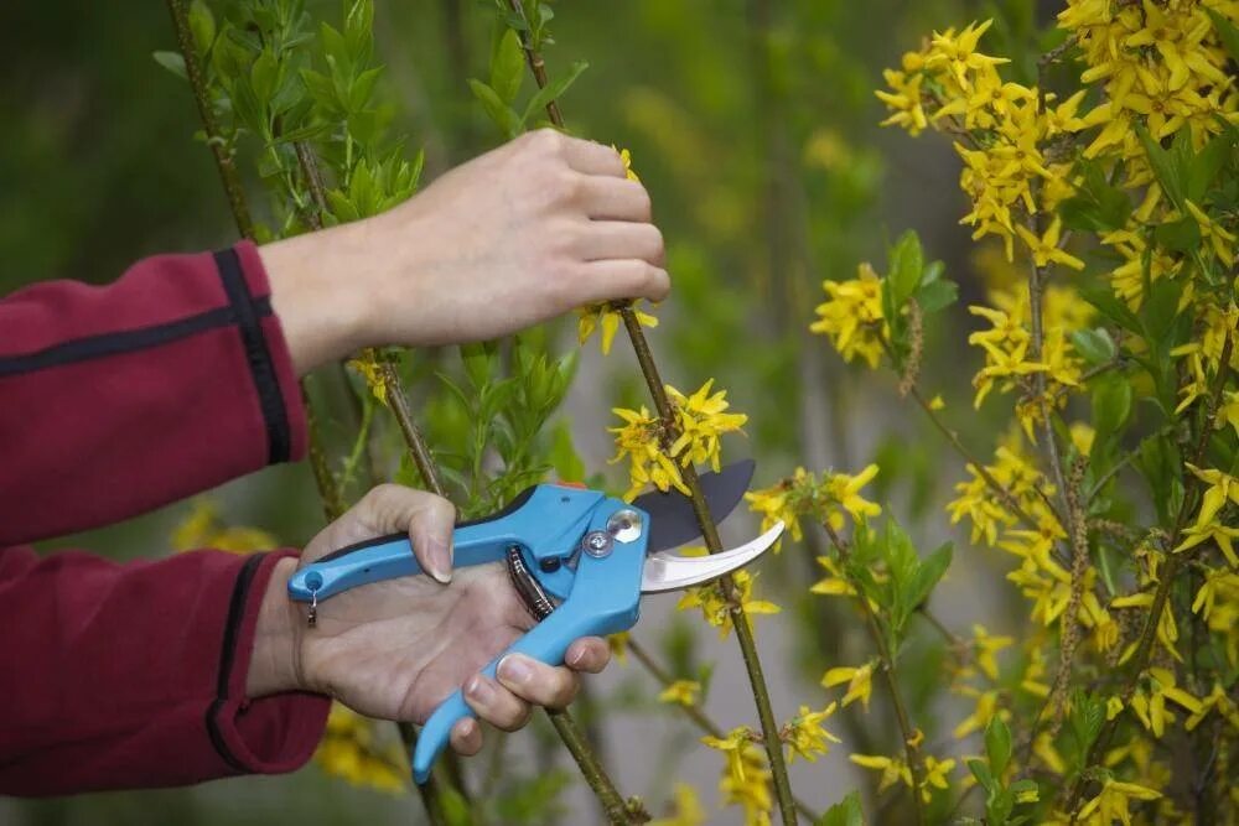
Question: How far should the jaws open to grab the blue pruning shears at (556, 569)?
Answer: Roughly 7cm.

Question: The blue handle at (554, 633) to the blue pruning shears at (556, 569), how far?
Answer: I get 4cm.

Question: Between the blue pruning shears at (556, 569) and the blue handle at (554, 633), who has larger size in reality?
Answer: The bigger one is the blue pruning shears.

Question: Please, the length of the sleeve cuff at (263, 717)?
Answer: Around 9cm, longest side.

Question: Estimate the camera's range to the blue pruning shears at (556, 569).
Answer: 82cm.

